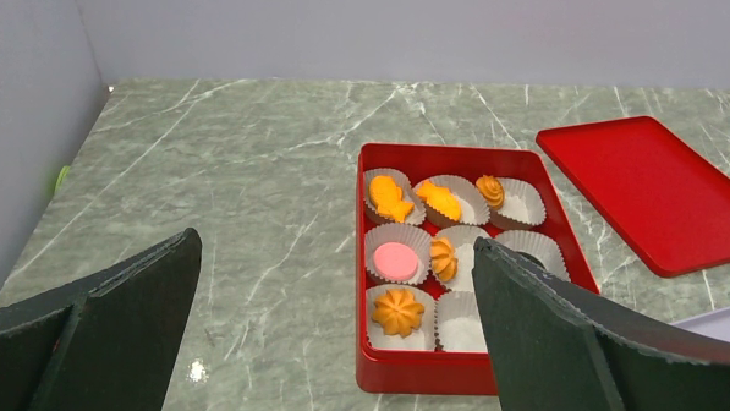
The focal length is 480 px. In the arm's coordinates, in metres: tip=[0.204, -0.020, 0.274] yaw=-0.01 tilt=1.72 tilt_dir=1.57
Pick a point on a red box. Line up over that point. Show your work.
Red box: at (395, 372)
Where the gripper would land: below the picture
Offset right in the picture ≈ 0.052 m
Offset up in the picture ≈ 0.077 m
Picture right, in the arm's axes = (cos(yaw), sin(yaw)) = (cos(-0.01), sin(-0.01)) = (1.000, -0.010)
Picture up, in the arm's axes = (-sin(yaw), cos(yaw)) = (0.010, 1.000)
Move = offset right × picture right + offset up × picture up = 0.052 × (1.000, -0.010) + 0.077 × (0.010, 1.000) = (0.053, 0.076) m
New position = tip + move = (0.204, -0.020) + (0.053, 0.076) = (0.257, 0.056) m
Distance to move = √(0.053² + 0.076²) = 0.093 m
Lined up to begin with (within 0.02 m)? 0.093 ≥ 0.02, so no
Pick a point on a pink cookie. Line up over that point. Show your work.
Pink cookie: at (395, 259)
Where the gripper would land: below the picture
Offset right in the picture ≈ 0.062 m
Offset up in the picture ≈ 0.209 m
Picture right, in the arm's axes = (cos(yaw), sin(yaw)) = (cos(-0.01), sin(-0.01)) = (1.000, -0.010)
Picture up, in the arm's axes = (-sin(yaw), cos(yaw)) = (0.010, 1.000)
Move = offset right × picture right + offset up × picture up = 0.062 × (1.000, -0.010) + 0.209 × (0.010, 1.000) = (0.064, 0.208) m
New position = tip + move = (0.204, -0.020) + (0.064, 0.208) = (0.268, 0.188) m
Distance to move = √(0.064² + 0.208²) = 0.218 m
Lined up to begin with (within 0.02 m)? 0.218 ≥ 0.02, so no
